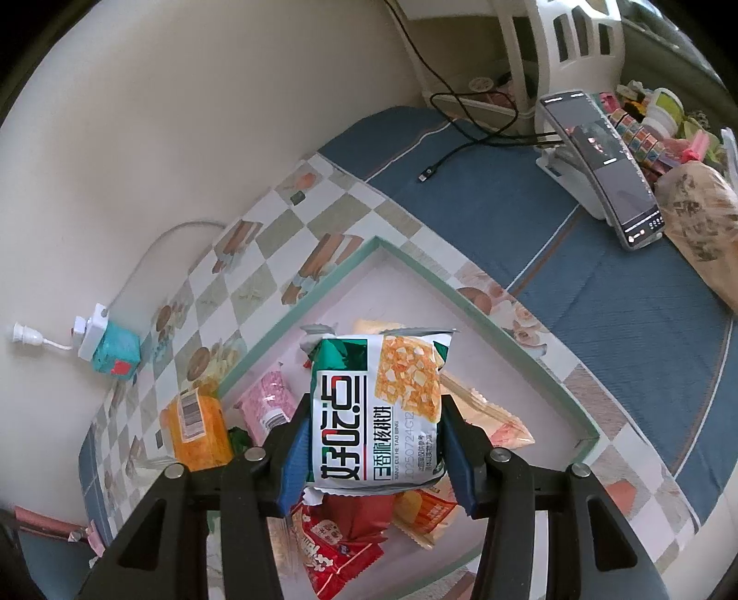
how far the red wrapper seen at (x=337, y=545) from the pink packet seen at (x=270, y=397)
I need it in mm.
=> They're about 118 mm apart.
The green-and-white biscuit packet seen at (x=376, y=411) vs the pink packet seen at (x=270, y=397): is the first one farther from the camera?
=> No
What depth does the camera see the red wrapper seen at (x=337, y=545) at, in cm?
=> 13.2 cm, roughly.
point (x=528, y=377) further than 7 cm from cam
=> Yes
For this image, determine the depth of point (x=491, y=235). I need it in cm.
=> Point (x=491, y=235) sits about 22.6 cm away.
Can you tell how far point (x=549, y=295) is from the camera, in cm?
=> Roughly 18.8 cm from the viewpoint.
